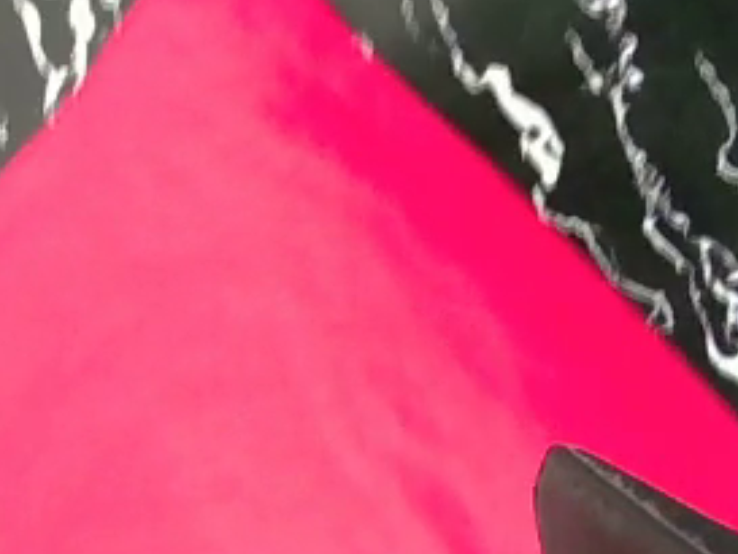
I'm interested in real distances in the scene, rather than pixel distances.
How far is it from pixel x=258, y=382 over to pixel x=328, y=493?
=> 5.7 cm
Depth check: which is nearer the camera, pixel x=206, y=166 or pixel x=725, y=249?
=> pixel x=725, y=249
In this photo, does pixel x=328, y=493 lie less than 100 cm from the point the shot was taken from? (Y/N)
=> Y
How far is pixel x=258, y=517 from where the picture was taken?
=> 45.6 cm
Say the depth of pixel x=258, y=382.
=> 46.3 cm
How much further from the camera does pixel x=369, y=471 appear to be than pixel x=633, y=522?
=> 33.0 cm
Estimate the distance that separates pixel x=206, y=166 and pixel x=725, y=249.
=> 21.6 cm
